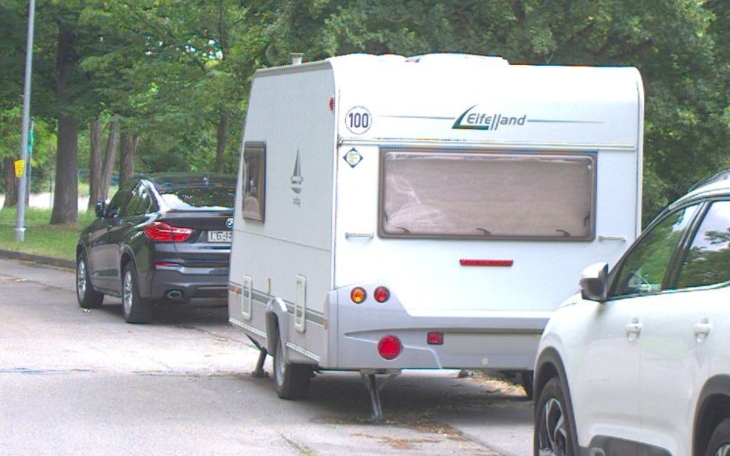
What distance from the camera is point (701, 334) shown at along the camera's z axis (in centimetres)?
1096

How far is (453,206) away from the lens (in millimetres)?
17991

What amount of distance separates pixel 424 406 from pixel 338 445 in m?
2.68

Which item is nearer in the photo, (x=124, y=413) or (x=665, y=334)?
(x=665, y=334)

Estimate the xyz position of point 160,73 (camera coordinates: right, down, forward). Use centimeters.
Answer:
(-317, -239, 4141)

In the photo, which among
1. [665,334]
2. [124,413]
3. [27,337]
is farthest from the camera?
[27,337]

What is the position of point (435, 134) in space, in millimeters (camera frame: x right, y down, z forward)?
(468, -613, 17887)

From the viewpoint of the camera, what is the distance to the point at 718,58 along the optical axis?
91.1 feet

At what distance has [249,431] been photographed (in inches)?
690

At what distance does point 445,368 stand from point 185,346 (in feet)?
26.1

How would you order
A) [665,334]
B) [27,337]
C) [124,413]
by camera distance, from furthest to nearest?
1. [27,337]
2. [124,413]
3. [665,334]

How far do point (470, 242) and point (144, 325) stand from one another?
11.4 meters

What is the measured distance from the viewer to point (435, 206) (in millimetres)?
17972

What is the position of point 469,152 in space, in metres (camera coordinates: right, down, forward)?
(0.69, -0.50, 17.96)

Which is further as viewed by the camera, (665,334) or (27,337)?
(27,337)

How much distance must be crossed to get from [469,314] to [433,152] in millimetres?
1103

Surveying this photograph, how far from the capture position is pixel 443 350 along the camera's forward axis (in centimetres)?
1788

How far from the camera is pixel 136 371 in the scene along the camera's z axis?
2225cm

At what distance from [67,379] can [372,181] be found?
439 cm

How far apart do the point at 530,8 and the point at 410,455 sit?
1596 centimetres

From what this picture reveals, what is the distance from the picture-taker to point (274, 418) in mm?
18443

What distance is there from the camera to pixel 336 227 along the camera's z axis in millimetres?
18504
